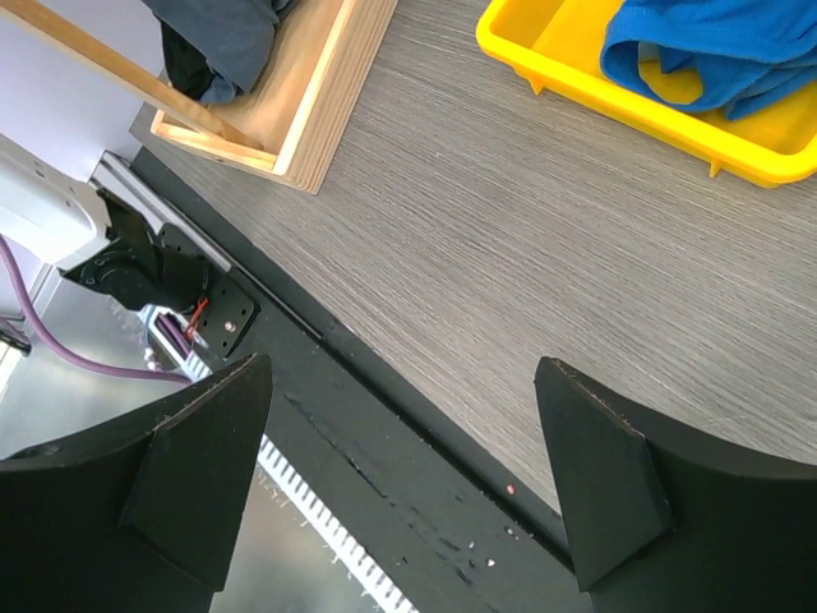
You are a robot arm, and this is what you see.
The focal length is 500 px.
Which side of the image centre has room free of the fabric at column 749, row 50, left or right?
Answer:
left
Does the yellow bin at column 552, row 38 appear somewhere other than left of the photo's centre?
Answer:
yes
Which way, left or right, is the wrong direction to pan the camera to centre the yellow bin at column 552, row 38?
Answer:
left
